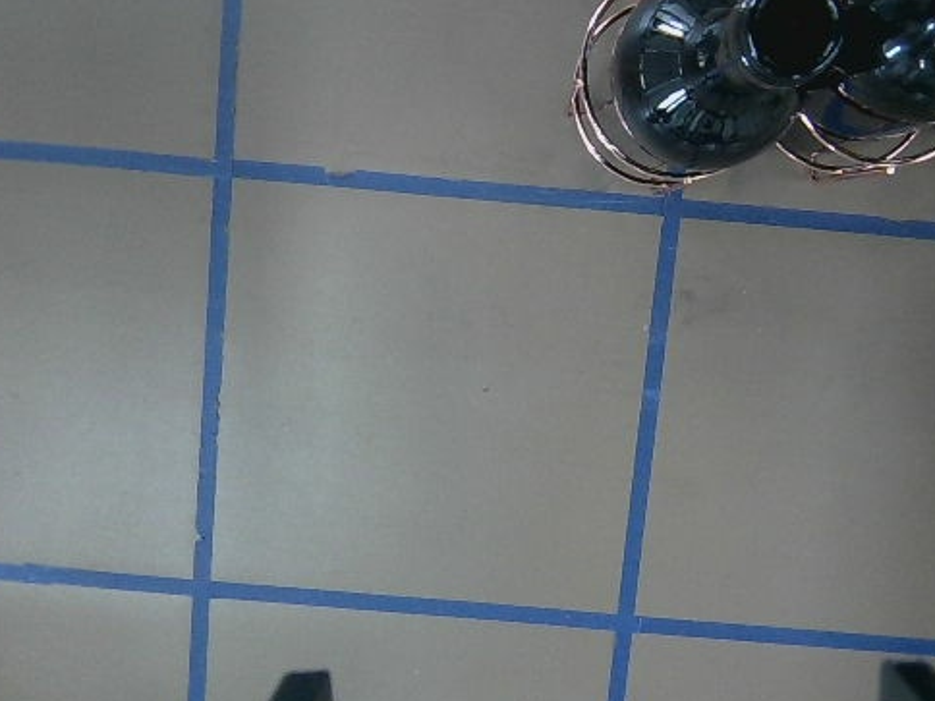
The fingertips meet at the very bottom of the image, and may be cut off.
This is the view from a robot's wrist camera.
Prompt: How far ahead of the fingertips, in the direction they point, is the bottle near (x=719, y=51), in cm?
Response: 11

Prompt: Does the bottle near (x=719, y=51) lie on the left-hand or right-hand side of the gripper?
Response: right

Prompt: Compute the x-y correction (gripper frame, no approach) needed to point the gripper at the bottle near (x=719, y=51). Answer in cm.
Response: right by 4, then up by 14

